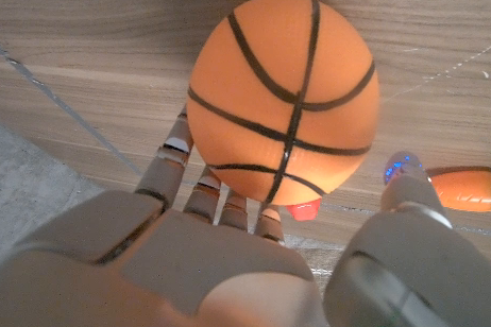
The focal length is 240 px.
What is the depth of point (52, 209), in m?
0.54
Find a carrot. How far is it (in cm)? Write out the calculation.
Pixel: (475, 191)
Opposite edges: (481, 171), (481, 211)
Size in the image = 211 - 171 = 40 px
Actual size ≈ 4.2 cm
Distance = focal length · actual size / size in the image = 240 · 4.2 / 40 = 25.2 cm
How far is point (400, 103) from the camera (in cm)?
20.0
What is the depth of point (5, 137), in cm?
44.7
